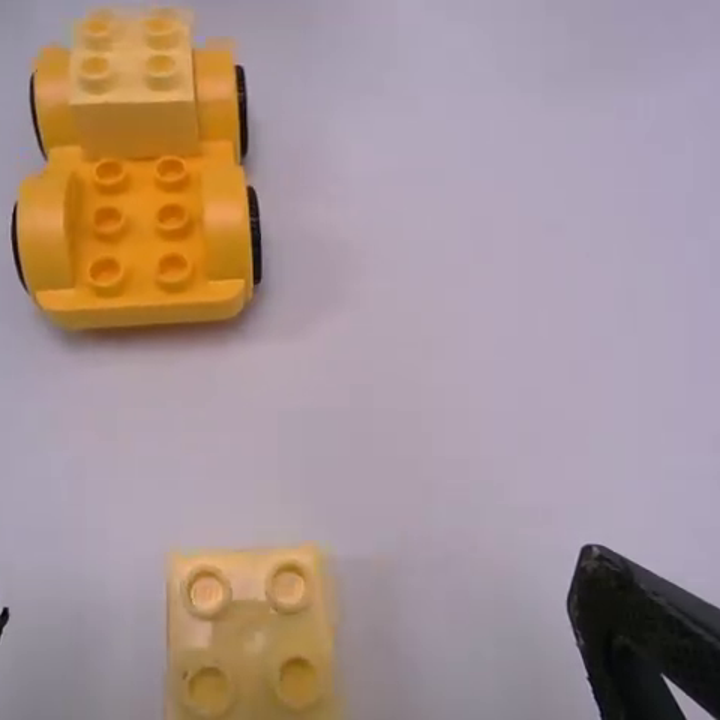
end effector to the block @ <249, 611> axial - 0.4 inches
